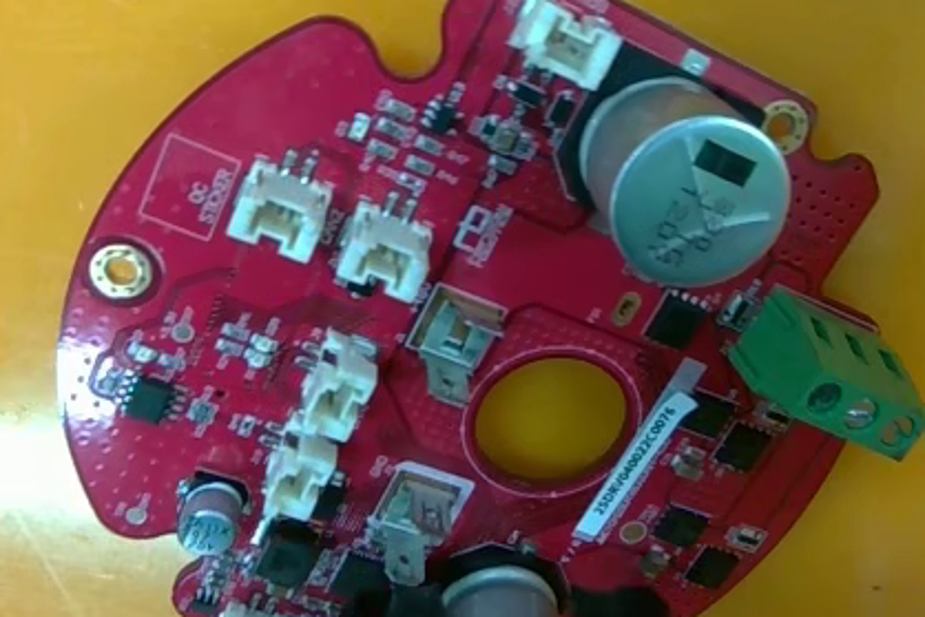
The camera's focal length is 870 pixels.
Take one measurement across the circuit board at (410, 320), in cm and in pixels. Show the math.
Actual size ≈ 8.6 cm
Opposite edges: (58, 361), (828, 272)
Apparent size = sqrt((828 - 58)^2 + (361 - 272)^2) = 775 px
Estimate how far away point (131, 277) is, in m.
0.090
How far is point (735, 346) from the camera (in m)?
0.099
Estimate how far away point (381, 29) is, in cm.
9.6
